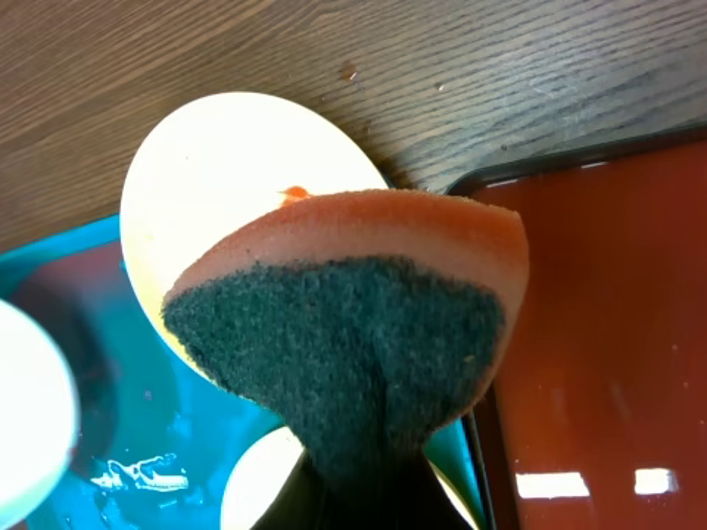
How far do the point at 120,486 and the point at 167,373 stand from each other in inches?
4.97

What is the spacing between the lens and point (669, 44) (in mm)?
211

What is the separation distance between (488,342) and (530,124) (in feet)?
0.655

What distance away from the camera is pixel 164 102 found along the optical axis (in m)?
0.314

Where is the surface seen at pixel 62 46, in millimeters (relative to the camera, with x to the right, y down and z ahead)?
(-204, -154, 335)

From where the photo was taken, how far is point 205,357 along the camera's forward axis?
0.076m

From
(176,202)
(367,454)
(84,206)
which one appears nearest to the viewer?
(367,454)

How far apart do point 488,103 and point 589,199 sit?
0.230ft

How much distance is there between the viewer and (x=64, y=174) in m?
0.357

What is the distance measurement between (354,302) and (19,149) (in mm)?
407

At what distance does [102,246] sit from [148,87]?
4.75 inches

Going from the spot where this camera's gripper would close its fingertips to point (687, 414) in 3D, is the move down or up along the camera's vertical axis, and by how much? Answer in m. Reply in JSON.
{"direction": "down", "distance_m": 0.040}

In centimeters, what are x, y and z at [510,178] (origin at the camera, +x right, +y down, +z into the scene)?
(8.0, -4.4, 24.2)

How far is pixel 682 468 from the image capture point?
0.786 feet

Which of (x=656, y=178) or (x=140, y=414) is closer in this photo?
(x=656, y=178)

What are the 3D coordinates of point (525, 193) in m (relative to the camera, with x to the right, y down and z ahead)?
(0.087, -0.036, 0.241)

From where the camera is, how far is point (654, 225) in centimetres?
22.4

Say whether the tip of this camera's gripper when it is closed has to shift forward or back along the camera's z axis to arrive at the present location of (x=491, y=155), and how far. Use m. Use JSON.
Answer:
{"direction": "forward", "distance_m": 0.153}

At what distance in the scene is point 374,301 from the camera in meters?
0.067

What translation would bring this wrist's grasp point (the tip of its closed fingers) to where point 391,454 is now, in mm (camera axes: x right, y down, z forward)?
(4, -8, -27)

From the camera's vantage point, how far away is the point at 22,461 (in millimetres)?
356

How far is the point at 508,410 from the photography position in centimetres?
26.6

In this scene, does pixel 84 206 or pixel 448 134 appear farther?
pixel 84 206

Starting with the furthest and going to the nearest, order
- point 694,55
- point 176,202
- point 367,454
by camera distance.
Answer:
point 176,202, point 694,55, point 367,454

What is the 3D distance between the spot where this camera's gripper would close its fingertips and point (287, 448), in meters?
0.237

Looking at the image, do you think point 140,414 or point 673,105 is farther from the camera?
point 140,414

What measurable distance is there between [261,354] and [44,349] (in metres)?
0.335
